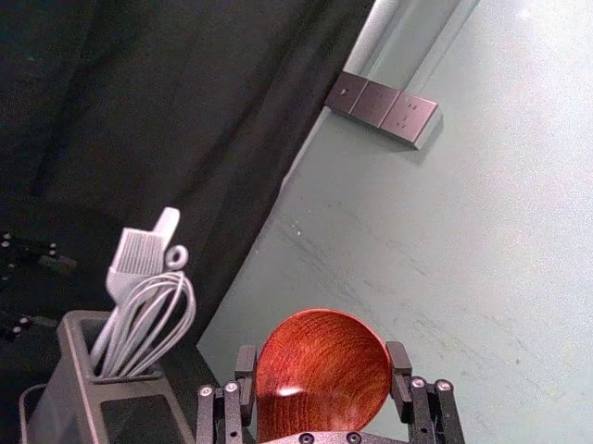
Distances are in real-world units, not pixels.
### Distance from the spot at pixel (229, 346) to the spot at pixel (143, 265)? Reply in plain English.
Approximately 0.759m.

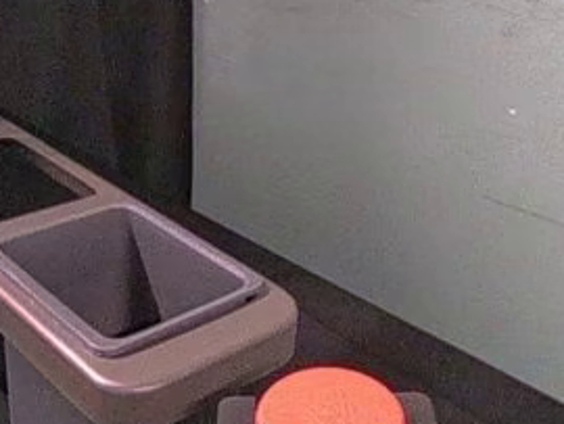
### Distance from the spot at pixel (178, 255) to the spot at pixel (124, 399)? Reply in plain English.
Approximately 0.064m.

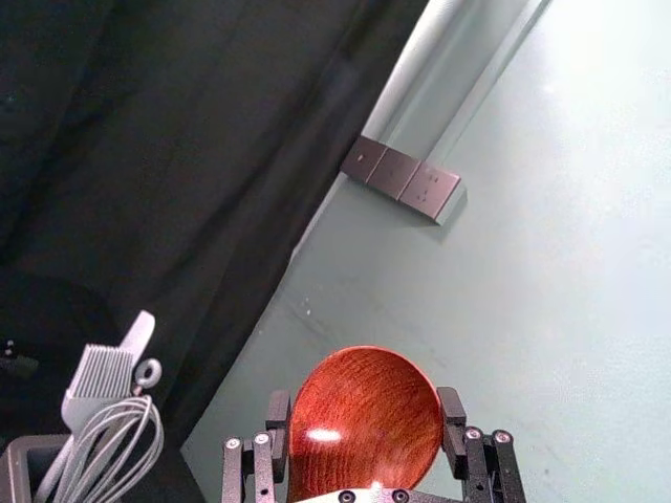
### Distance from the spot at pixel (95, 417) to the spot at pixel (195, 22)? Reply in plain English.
Approximately 0.651m.

